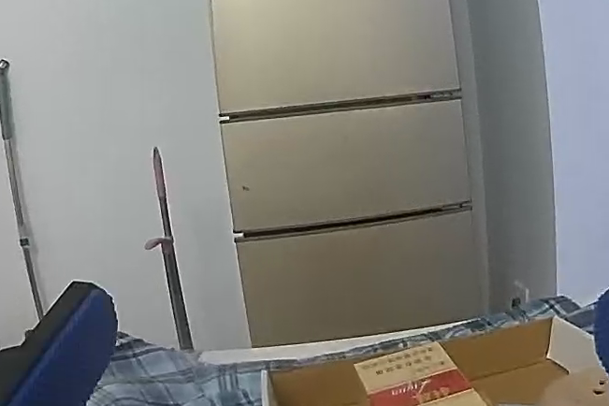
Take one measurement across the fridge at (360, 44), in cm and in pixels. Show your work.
Real size: about 51.3 cm
Endpoints: (215, 61), (451, 35)
Size in pixels = sqrt((451 - 215)^2 + (61 - 35)^2) = 237 px
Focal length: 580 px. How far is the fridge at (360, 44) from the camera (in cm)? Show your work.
Distance = focal length * real size / size in pixels = 580 * 51.3 / 237 = 125.5 cm
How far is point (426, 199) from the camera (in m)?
1.234
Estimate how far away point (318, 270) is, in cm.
119.2
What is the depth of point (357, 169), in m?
1.209
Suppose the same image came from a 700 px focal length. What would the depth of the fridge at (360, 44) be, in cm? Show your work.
Distance = focal length * real size / size in pixels = 700 * 51.3 / 237 = 151.5 cm
